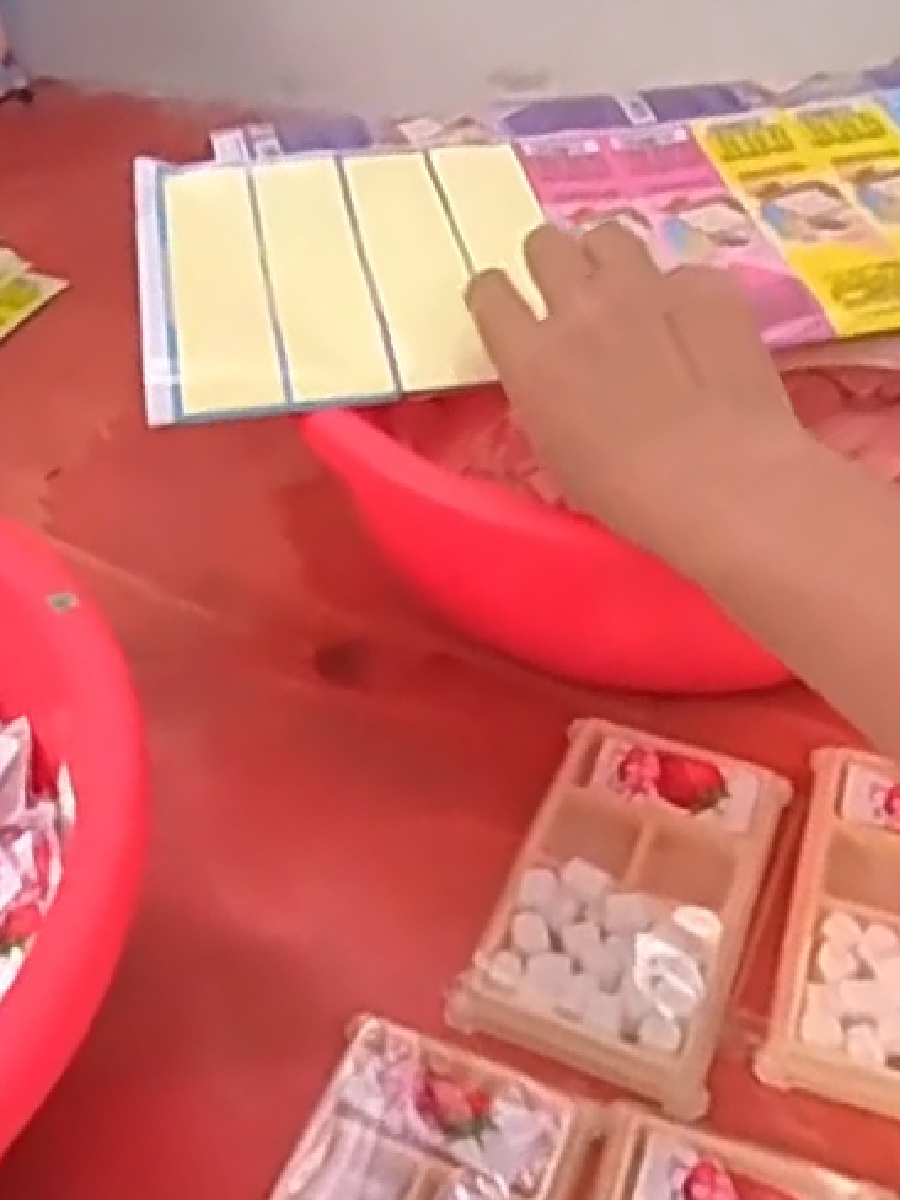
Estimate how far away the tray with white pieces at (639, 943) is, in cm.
48.2
